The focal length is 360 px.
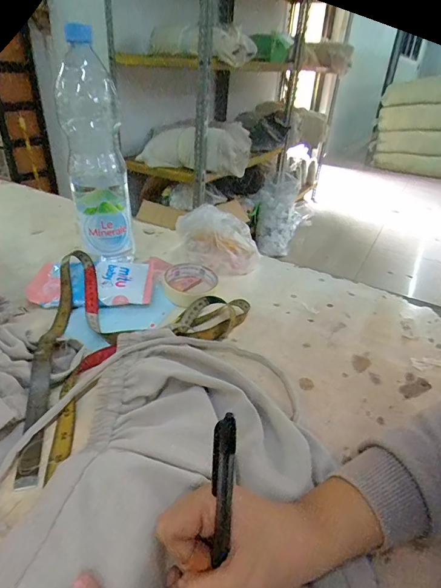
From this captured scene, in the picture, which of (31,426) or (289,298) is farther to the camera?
(289,298)

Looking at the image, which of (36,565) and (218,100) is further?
(218,100)

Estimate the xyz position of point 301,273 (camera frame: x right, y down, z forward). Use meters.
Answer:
(0.140, -0.035, 0.627)

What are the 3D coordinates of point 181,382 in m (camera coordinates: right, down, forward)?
(-0.039, 0.088, 0.361)

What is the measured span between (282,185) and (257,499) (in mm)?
2370

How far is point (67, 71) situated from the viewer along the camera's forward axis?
470 millimetres

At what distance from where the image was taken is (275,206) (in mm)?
2229

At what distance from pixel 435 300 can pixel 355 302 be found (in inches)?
77.25

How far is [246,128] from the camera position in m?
2.052

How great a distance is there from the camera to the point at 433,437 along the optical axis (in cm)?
28.2

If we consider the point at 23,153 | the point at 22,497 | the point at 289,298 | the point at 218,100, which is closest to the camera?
the point at 22,497

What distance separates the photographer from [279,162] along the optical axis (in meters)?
2.353

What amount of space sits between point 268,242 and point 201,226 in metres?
1.704

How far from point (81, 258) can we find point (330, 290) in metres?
0.396

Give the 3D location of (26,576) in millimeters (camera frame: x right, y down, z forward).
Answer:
(-128, 187, 241)

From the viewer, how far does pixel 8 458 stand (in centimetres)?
32.4

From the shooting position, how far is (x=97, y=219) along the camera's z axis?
0.550 metres

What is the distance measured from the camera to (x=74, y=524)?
0.268m

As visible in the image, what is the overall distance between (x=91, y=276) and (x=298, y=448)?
377 mm

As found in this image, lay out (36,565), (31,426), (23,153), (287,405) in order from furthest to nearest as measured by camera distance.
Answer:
(23,153) → (287,405) → (31,426) → (36,565)

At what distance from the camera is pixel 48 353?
1.311ft

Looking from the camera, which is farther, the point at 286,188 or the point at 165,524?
the point at 286,188

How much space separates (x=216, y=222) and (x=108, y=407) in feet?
1.070
